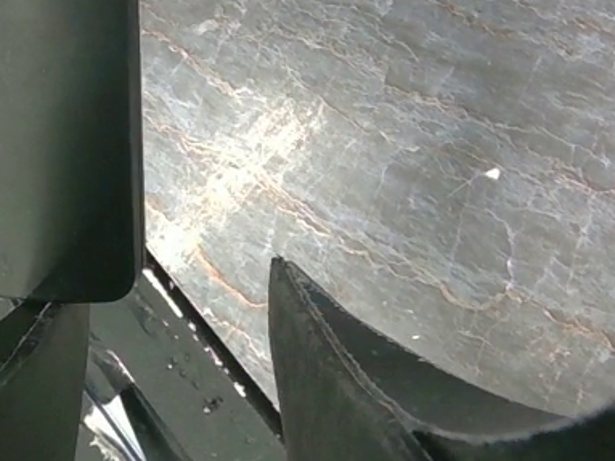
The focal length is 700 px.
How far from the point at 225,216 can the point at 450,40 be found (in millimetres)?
110

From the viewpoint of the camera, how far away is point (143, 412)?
0.991 feet

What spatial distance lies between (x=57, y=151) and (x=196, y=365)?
0.207 metres

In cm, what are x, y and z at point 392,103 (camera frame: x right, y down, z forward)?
(3.1, -4.8, 27.0)

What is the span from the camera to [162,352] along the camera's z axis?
299 millimetres

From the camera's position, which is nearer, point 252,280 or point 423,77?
point 423,77

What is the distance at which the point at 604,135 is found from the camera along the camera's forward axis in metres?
0.255

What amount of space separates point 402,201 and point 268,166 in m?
0.054

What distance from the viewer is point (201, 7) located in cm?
28.6

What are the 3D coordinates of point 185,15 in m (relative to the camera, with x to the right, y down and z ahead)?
(-0.052, -0.092, 0.287)

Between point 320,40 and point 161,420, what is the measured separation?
0.570 ft

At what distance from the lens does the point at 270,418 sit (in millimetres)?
292

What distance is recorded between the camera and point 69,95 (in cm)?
9.8

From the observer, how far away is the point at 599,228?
0.257 metres

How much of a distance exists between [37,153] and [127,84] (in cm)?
1.8

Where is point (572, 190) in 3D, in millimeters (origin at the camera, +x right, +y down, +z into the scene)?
(89, -14, 258)

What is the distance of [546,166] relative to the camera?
0.851 feet

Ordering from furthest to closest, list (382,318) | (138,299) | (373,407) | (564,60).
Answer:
(138,299), (382,318), (564,60), (373,407)

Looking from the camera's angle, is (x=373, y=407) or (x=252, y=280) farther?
(x=252, y=280)

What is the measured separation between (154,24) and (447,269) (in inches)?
6.16

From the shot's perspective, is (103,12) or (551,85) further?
(551,85)

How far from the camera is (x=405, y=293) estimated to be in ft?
0.899

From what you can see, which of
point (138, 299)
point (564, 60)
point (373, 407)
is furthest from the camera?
point (138, 299)
